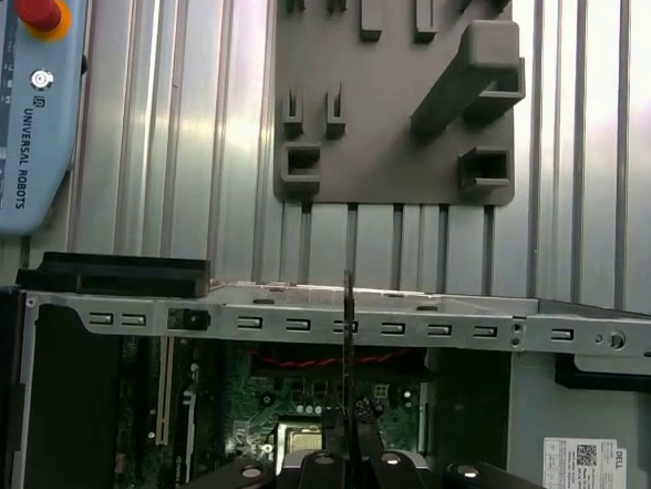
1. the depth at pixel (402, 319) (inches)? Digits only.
8.1
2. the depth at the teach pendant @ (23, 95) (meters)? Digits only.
0.338
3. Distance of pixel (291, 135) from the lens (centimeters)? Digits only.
37.1
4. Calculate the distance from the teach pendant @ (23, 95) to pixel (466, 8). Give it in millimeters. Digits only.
373
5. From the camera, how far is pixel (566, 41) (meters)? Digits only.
0.391
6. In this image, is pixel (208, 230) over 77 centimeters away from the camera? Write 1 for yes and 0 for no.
0
